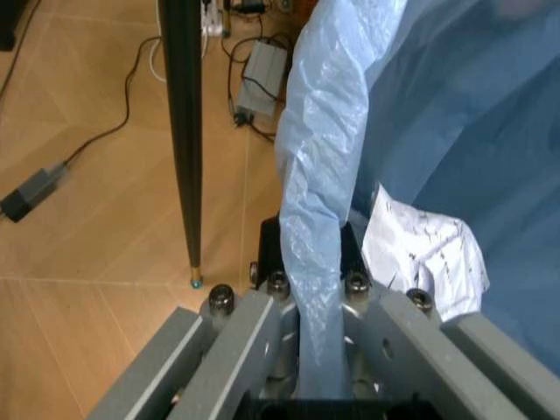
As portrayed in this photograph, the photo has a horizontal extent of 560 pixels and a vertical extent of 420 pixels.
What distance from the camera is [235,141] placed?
3.212 ft

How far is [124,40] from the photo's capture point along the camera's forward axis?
1.09 metres

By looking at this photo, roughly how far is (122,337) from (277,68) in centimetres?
81.6

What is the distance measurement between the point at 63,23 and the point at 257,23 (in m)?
0.75

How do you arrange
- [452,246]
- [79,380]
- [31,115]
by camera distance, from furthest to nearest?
[31,115] → [79,380] → [452,246]

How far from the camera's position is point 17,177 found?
33.93 inches

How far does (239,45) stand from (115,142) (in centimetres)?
54.0

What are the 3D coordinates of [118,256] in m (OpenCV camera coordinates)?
(-0.462, 0.096, 0.808)

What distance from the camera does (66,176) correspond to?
0.88 metres

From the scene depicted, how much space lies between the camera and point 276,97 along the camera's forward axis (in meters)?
1.00

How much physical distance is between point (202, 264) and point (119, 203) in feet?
0.99

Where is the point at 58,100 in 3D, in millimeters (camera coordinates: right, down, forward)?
(-763, -287, 968)

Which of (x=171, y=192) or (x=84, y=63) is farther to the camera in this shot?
(x=84, y=63)

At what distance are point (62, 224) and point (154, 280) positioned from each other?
0.31 m

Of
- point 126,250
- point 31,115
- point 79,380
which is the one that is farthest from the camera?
point 31,115

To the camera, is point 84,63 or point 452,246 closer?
point 452,246

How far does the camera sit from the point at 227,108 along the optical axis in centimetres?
102.4

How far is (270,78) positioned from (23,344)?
3.028ft

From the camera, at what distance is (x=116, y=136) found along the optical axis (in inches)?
37.04

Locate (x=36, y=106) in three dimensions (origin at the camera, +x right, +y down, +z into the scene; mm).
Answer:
(-825, -267, 953)

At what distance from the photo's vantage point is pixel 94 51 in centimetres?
105.5

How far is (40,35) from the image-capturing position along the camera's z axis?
3.468 feet

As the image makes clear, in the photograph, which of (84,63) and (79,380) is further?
(84,63)
